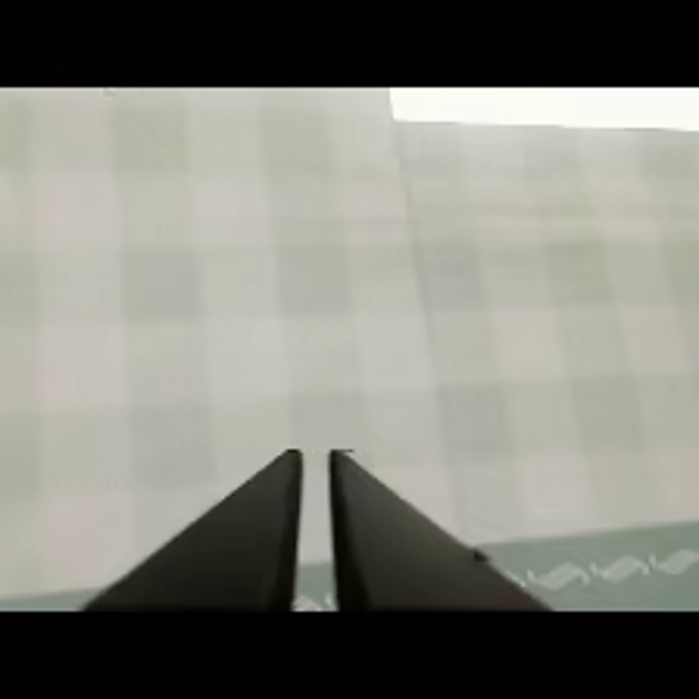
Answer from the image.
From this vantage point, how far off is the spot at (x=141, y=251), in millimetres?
377 mm
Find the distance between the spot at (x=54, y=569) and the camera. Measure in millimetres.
330 mm
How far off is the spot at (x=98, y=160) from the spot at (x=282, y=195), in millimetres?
96 mm
